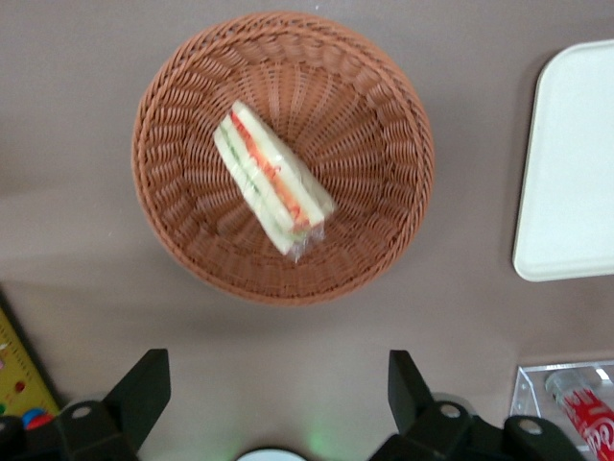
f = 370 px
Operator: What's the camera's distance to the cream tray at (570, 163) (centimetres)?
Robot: approximately 40.8 cm
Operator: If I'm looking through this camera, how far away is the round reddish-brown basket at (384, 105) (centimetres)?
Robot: approximately 35.1 cm
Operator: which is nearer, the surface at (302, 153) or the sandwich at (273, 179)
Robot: the sandwich at (273, 179)
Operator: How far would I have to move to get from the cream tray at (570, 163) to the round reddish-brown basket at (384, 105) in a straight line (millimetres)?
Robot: approximately 228 mm
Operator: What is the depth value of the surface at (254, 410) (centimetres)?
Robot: approximately 58.5 cm
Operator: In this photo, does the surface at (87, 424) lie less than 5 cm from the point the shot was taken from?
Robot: no
